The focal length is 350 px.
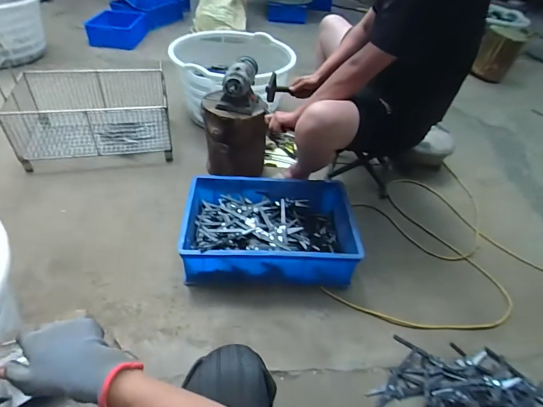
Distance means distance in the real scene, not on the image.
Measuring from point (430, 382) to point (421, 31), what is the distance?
1.008 metres

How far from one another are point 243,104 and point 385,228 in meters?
0.671

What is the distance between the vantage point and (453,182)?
56.23 inches

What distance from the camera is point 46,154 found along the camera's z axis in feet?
4.537

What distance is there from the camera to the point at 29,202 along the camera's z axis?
1.262 meters

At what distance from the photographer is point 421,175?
1551mm

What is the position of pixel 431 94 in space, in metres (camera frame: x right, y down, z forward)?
(0.514, -0.350, 1.117)

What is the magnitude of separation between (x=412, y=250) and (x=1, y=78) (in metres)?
1.691

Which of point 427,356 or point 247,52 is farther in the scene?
point 247,52

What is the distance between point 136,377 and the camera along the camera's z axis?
1.174 ft

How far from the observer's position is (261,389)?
16.34 inches

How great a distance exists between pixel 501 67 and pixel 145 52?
7.690 feet

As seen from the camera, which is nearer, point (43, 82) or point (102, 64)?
point (43, 82)

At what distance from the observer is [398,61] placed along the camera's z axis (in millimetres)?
1175

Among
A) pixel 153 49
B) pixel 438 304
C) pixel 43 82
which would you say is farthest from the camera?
pixel 153 49

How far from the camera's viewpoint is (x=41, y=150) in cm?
137.2

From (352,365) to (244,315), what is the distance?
30.6 cm

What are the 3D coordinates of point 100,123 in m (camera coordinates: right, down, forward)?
(-0.693, -0.322, 1.408)

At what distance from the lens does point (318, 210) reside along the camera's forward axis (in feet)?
4.224

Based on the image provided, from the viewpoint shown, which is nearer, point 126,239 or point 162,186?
point 126,239

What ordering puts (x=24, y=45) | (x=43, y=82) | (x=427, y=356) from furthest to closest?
(x=24, y=45) > (x=43, y=82) > (x=427, y=356)

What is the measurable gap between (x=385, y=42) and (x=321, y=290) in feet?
2.797

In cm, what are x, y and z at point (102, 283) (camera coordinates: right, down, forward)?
(-49.8, 23.5, 102.6)
